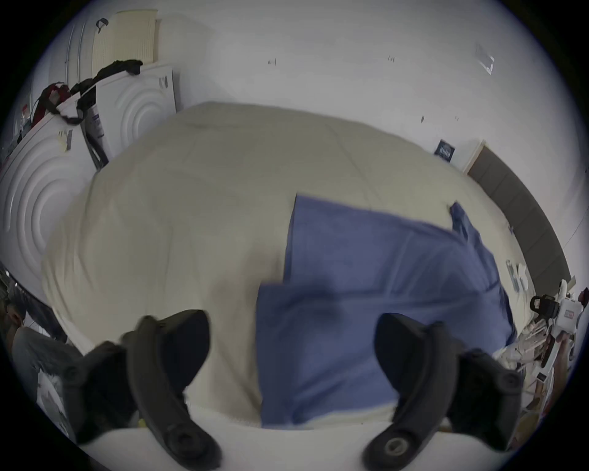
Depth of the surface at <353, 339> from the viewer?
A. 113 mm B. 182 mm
B. 182 mm
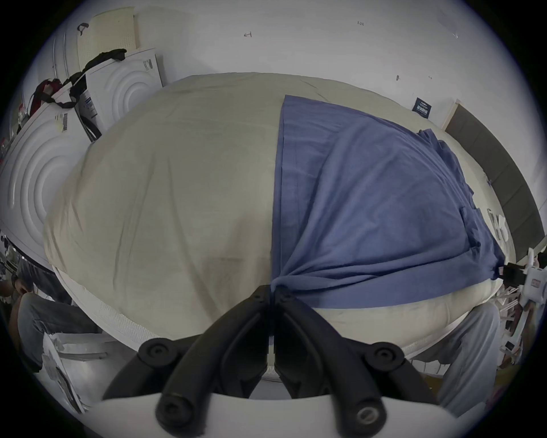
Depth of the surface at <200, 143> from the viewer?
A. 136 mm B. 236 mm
B. 236 mm
